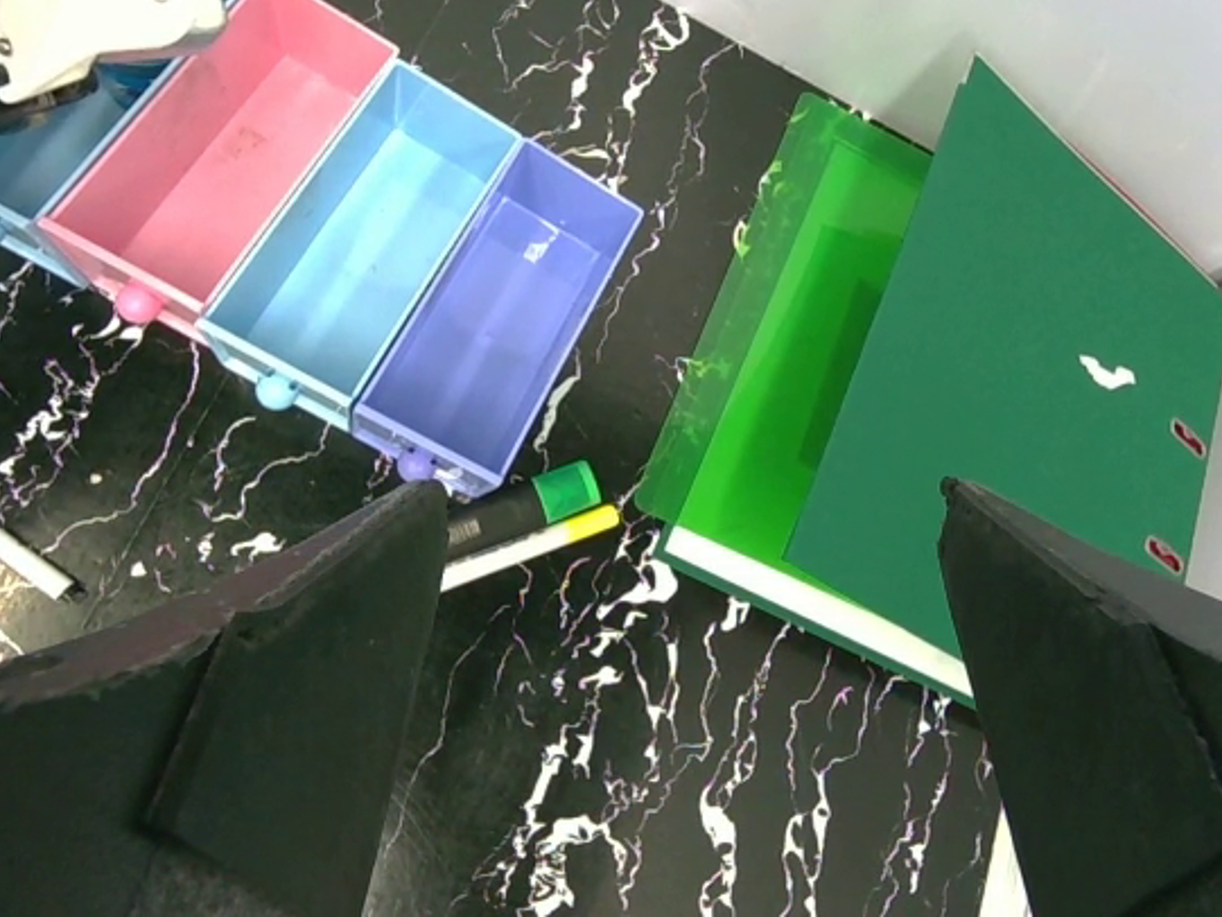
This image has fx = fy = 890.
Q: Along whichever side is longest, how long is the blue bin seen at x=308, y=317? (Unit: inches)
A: Approx. 7.1 inches
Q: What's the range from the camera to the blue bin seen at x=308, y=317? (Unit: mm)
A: Approx. 468 millimetres
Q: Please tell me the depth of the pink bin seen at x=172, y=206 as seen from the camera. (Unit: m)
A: Approx. 0.458 metres
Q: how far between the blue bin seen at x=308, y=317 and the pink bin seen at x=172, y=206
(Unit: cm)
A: Approx. 8.9 centimetres
